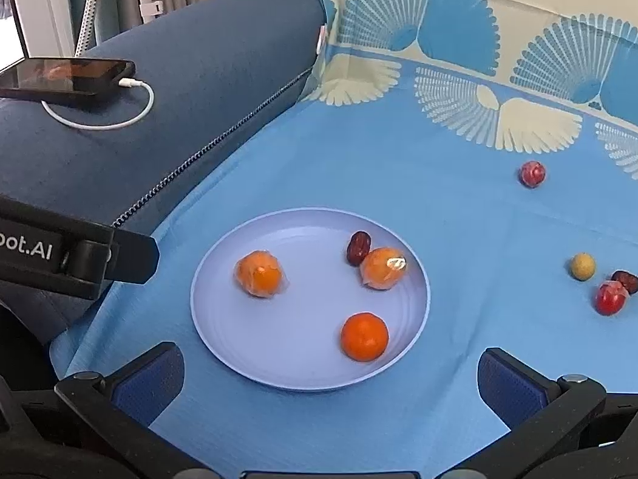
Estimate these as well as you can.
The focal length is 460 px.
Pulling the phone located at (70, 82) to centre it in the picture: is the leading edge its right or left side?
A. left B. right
B
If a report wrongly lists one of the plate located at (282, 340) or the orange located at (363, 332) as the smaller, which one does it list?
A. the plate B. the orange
A
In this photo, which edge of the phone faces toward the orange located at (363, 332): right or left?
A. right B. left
A
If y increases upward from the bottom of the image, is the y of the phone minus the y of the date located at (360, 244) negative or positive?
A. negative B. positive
B
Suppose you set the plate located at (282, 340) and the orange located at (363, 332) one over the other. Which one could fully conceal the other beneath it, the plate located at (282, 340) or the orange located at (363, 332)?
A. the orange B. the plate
B
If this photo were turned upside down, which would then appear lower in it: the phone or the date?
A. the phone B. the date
A
